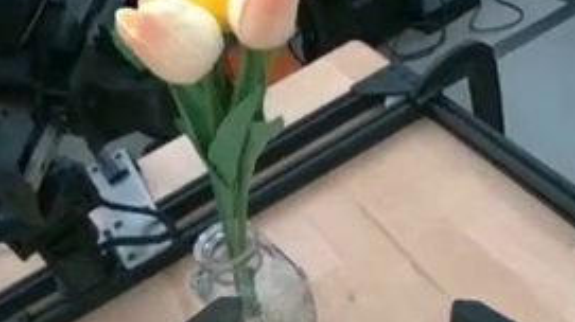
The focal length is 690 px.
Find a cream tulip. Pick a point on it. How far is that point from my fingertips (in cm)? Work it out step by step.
Where the fingertips would meet: at (353, 321), depth ≈ 10.9 cm
Cream tulip: at (168, 28), depth ≈ 28.5 cm
Forward = object depth - fingertip depth = 28.5 - 10.9 = 17.6 cm
Right of the fingertips ≈ -6.0 cm
Down from the fingertips ≈ -9.2 cm
Straight-line distance = √(forward² + right² + down²) = √(17.6² + (-6.0)² + (-9.2)²) = 20.7 cm
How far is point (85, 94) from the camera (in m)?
0.366
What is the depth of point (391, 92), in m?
0.696
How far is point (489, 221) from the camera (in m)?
0.568
